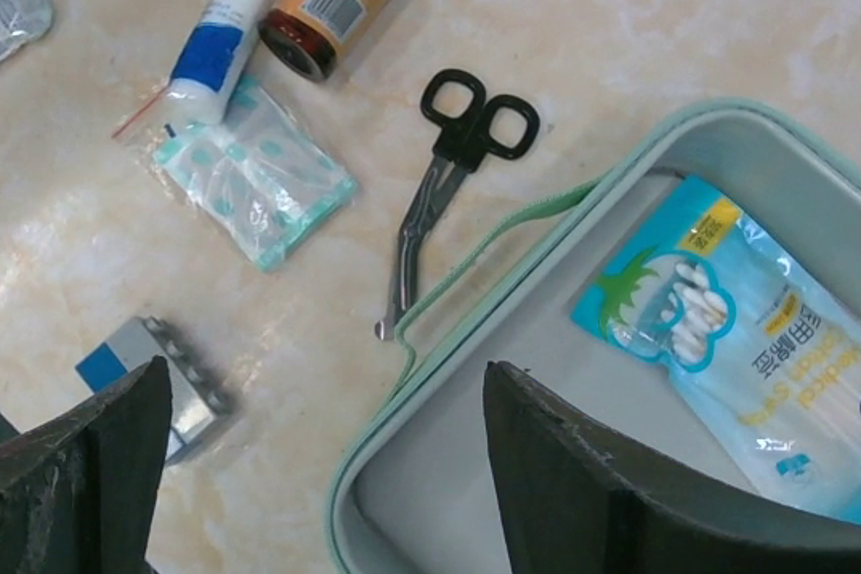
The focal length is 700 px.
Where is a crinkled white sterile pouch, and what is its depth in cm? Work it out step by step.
Position in the image: (832, 424)
Endpoints: (713, 433), (835, 301)
Size in the image = √((835 − 713)² + (433 − 301)²) = 180 px
Actual size ≈ 8.3 cm
Distance = focal length × actual size ÷ size in the image = 700 × 8.3 ÷ 180 = 32.3 cm
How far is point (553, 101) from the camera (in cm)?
36.6
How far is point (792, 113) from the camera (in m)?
0.359
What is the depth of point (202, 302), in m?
0.361
